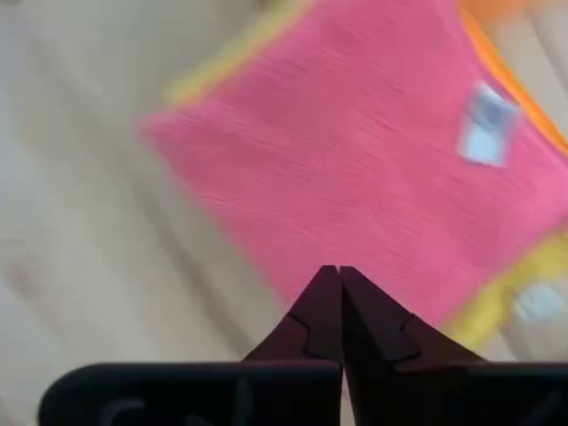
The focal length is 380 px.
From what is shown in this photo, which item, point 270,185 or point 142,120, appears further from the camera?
point 142,120

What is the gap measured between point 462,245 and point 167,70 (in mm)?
193

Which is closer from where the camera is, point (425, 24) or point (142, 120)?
point (425, 24)

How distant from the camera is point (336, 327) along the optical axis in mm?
69

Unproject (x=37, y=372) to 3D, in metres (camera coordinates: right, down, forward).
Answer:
(-0.144, 0.093, 0.232)

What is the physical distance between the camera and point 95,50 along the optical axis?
231mm

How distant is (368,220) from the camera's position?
188 millimetres

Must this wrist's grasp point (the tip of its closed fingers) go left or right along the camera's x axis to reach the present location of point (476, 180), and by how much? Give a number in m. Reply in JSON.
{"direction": "right", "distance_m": 0.079}

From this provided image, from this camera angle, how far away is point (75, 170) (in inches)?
9.13

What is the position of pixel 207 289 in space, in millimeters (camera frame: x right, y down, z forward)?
(-45, 46, 233)

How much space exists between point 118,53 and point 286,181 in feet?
0.44

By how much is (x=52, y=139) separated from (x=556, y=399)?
0.857 ft

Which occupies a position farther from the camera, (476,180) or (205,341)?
(205,341)

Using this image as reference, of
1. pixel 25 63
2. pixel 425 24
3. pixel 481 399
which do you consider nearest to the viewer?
pixel 481 399

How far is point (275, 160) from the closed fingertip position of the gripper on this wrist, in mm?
92

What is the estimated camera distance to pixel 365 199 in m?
0.19

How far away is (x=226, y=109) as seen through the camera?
184 mm

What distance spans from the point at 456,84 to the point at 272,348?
169mm

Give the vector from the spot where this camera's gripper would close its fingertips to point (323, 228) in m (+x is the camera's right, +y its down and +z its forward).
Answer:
(0.002, -0.011, 0.080)

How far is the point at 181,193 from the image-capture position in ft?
0.76

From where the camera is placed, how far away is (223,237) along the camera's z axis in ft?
0.76

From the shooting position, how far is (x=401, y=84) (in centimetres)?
18.1

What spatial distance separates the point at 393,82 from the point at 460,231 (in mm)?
81

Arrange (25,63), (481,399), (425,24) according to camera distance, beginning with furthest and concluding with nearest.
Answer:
1. (25,63)
2. (425,24)
3. (481,399)

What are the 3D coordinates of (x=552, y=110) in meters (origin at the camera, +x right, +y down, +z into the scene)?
(0.171, -0.065, 0.232)

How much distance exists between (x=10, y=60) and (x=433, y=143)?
24.2 centimetres

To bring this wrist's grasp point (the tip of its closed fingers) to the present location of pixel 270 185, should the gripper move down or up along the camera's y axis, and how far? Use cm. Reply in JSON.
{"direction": "up", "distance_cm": 3.2}
